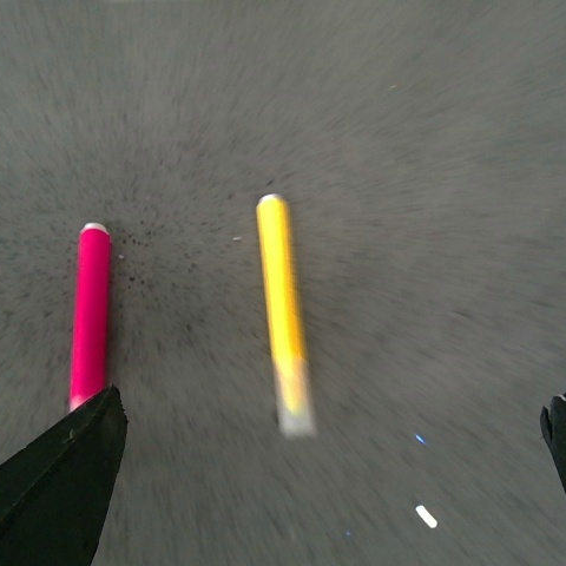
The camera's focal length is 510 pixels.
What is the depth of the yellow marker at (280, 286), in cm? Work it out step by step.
True span ≈ 13.6 cm
Opposite edges: (270, 195), (298, 436)
Apparent span = √((298 - 270)² + (436 - 195)²) = 243 px
Distance from the camera = focal length · true span / apparent span = 510 · 13.6 / 243 = 28.5 cm
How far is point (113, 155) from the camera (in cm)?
32.6
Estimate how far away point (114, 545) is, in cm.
22.9
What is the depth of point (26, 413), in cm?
25.5
